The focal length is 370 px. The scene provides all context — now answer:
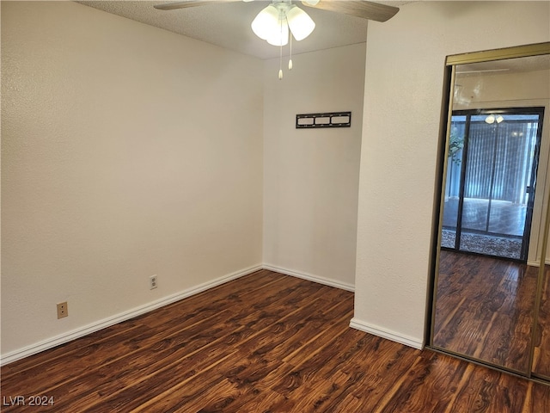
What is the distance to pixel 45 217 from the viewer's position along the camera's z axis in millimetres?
2598

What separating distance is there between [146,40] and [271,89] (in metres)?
1.55

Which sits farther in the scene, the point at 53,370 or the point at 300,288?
the point at 300,288

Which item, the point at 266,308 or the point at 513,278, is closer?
the point at 513,278

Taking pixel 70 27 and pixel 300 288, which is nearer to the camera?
pixel 70 27

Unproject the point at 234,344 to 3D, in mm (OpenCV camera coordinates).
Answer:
(-308, 1039, 2799)

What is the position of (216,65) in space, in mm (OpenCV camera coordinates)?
(-577, -1398, 3695)

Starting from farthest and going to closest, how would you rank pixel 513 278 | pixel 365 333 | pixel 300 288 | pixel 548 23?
pixel 300 288 > pixel 365 333 > pixel 513 278 > pixel 548 23

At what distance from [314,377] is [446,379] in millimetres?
851

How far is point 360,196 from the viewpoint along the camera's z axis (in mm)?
2943

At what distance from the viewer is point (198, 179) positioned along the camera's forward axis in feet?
12.0

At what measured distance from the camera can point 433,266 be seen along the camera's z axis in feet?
8.97

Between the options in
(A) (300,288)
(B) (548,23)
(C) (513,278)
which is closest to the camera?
(B) (548,23)

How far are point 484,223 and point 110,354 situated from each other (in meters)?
2.80

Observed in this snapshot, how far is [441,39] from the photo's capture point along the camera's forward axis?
8.13ft

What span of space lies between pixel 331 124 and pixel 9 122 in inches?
107

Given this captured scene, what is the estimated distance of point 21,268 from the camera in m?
2.51

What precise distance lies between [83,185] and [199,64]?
1.58 m

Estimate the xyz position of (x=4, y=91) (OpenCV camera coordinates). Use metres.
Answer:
(-1.70, -0.72, 2.34)

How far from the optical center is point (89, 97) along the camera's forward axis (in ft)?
9.07

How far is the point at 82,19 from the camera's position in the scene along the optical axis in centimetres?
266

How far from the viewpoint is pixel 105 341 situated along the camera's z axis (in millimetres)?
2811

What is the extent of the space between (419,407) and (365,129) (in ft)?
6.23
